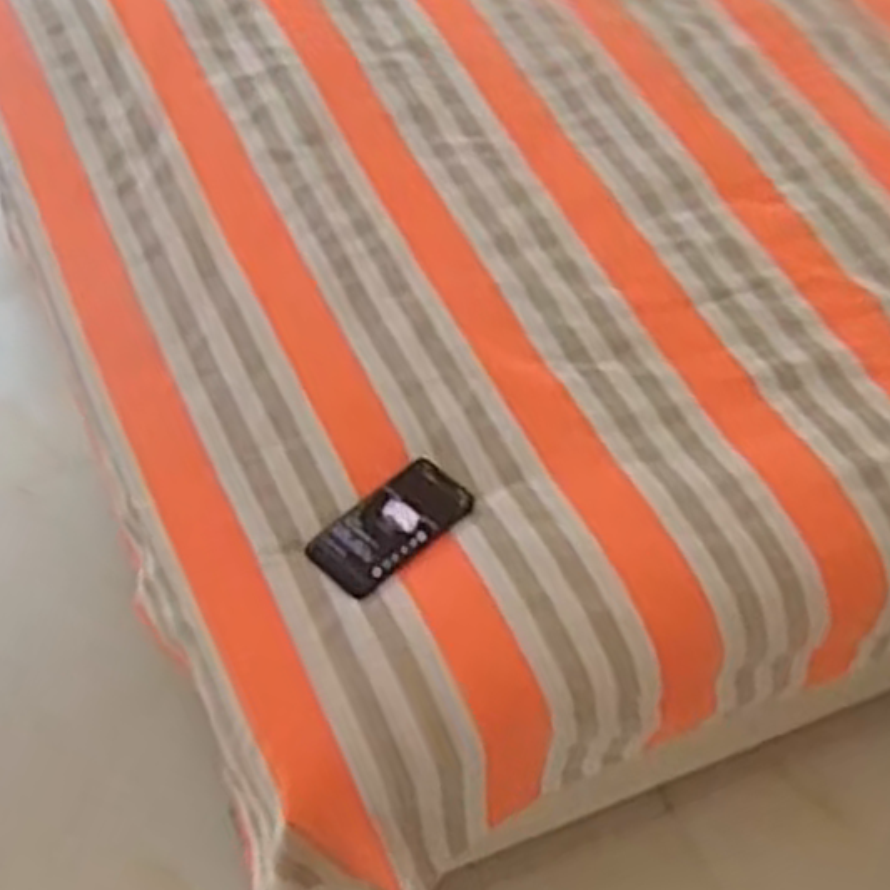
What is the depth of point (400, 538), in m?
1.19
